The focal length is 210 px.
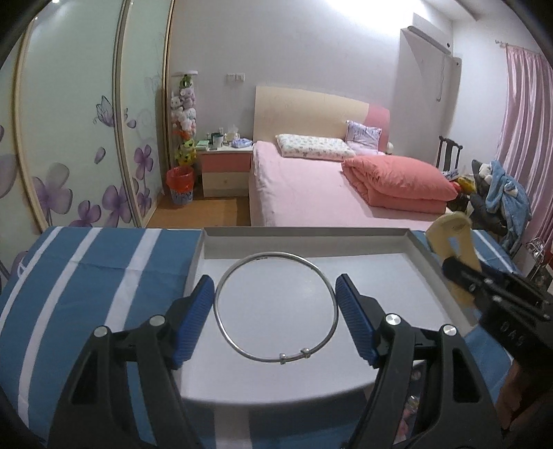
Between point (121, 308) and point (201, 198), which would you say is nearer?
point (121, 308)

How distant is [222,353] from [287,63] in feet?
7.206

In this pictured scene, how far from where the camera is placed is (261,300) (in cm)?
22.0

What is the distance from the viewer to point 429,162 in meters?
2.341

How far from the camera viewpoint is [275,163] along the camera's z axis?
1.496 metres

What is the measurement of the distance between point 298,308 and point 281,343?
48 millimetres

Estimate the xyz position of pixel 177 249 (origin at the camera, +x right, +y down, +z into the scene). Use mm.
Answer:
(-138, 34, 275)

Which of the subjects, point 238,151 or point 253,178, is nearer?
point 253,178

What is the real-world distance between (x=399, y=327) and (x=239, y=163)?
5.997 feet

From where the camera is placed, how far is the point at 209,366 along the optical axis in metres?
0.151

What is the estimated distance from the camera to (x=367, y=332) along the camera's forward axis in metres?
0.068

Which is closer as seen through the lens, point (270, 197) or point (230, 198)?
point (270, 197)

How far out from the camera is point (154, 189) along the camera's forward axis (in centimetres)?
164.9

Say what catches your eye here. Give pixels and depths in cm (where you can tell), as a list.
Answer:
- thin silver bangle [221, 314]
- grey tray [398, 296]: 23.1 cm
- bed [311, 185]: 124.1 cm

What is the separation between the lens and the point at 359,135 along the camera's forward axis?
1.883m

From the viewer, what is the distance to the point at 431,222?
3.398 ft

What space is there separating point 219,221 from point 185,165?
2.248 ft

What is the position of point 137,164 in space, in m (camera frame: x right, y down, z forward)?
(-1.028, -0.455, 1.290)
